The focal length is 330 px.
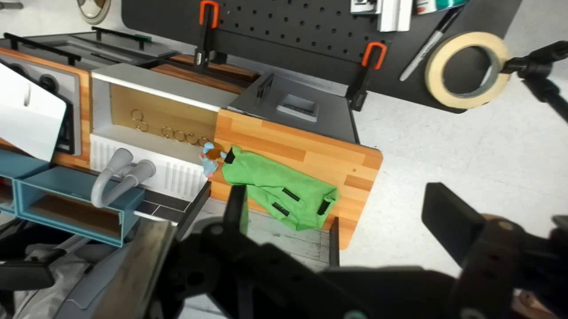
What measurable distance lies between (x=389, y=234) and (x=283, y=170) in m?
0.843

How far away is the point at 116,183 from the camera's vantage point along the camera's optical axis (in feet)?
2.404

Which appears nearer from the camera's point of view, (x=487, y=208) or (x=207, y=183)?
(x=207, y=183)

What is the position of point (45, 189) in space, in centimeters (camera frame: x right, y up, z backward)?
(-52.1, -6.4, -71.0)

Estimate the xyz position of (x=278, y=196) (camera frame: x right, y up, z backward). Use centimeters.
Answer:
(-1.5, -8.9, -79.8)

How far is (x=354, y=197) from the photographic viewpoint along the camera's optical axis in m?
0.781

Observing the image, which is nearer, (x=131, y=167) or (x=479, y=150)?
(x=131, y=167)

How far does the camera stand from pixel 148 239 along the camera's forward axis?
102 millimetres

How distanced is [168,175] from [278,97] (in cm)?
36.7

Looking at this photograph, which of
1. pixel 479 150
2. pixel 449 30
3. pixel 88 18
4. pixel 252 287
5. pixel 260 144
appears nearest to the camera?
pixel 252 287

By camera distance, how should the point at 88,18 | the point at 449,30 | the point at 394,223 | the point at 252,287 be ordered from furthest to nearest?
the point at 394,223 > the point at 88,18 > the point at 449,30 > the point at 252,287

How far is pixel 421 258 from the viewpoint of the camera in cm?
143.5

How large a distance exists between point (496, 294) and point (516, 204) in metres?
1.457

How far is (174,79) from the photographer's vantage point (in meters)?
0.868

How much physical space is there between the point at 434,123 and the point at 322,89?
42.8 cm

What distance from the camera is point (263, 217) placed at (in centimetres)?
81.5

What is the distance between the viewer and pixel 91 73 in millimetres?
763

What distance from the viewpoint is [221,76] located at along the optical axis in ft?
3.492

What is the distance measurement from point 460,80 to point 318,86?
75.6cm

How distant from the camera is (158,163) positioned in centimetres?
82.0

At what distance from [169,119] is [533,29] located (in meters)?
1.154

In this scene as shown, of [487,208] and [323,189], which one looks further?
[487,208]

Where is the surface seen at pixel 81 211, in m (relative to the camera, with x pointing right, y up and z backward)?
(-0.492, -0.125, -0.793)
